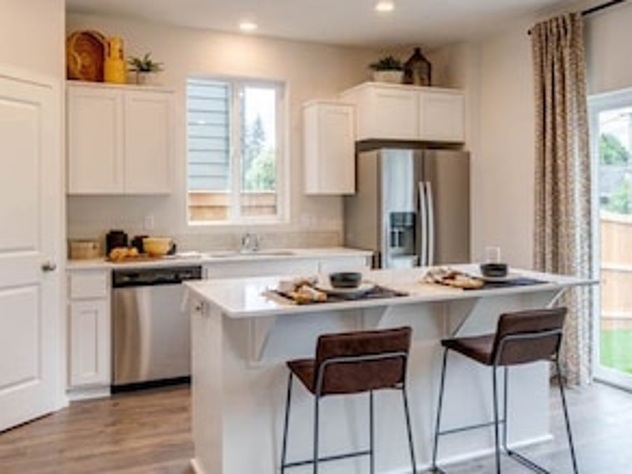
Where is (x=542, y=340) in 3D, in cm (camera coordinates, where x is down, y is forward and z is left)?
(48, 290, -106)

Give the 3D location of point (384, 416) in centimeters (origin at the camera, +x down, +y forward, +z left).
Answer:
(90, 317, -35)

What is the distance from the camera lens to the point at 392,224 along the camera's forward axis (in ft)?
17.4

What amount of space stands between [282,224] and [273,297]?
2998mm

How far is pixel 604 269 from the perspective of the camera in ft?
15.1

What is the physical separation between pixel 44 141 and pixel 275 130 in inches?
86.6

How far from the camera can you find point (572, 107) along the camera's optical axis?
173 inches

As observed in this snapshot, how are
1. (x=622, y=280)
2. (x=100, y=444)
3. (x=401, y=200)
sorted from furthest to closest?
1. (x=401, y=200)
2. (x=622, y=280)
3. (x=100, y=444)

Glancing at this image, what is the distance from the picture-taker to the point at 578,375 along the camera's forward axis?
4570 millimetres

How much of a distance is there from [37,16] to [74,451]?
268 centimetres

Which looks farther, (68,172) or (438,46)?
(438,46)

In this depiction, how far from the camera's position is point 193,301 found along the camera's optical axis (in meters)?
3.21

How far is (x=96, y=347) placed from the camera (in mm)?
4477

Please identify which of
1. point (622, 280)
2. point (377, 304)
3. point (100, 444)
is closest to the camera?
point (377, 304)

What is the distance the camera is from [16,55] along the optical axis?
12.8ft

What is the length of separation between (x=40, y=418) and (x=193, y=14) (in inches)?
122

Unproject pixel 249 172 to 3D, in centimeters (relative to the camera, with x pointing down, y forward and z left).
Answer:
(-59, 565, 59)

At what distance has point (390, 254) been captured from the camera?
5.32 meters

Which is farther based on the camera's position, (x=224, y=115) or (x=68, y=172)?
(x=224, y=115)

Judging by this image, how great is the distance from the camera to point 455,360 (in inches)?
131

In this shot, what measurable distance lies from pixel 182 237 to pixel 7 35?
208 cm

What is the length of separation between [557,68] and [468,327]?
90.8 inches
